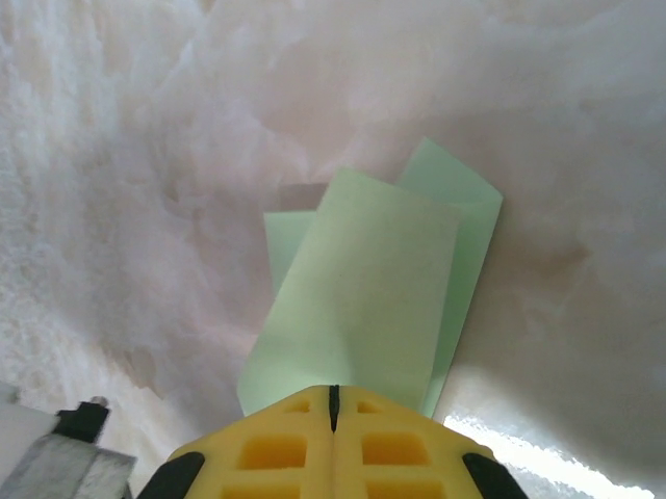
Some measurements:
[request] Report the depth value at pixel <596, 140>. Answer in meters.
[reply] 0.077 m.
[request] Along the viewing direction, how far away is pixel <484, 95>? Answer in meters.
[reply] 0.089 m.
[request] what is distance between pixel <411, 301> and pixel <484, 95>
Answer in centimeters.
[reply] 4.8 cm.
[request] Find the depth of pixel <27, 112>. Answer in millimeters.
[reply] 297 mm.
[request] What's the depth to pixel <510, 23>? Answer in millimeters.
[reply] 83 mm.
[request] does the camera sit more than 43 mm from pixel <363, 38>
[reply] Yes.
